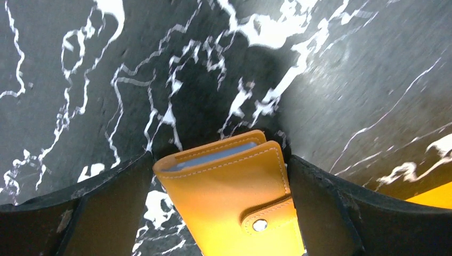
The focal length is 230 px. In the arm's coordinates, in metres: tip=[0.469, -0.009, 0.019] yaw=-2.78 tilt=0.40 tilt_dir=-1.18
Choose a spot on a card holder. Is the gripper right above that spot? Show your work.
Card holder: at (223, 178)
Where the gripper would land: (218, 157)
Gap right in the image ≈ 0.004 m
Gap up in the image ≈ 0.000 m
Image right, in the arm's axes = (cos(yaw), sin(yaw)) = (cos(-2.78), sin(-2.78)) = (-0.935, -0.354)
Image up, in the arm's axes = (-sin(yaw), cos(yaw)) = (0.354, -0.935)
Move = gap right × image right + gap up × image up = 0.004 × (-0.935, -0.354) + 0.000 × (0.354, -0.935) = (-0.004, -0.001) m
Goal = tip + move = (0.469, -0.009) + (-0.004, -0.001) = (0.465, -0.010) m
Distance to move = √((-0.004)² + (-0.001)²) = 0.004 m
Lined up (within 0.02 m)? 0.004 < 0.02, so yes
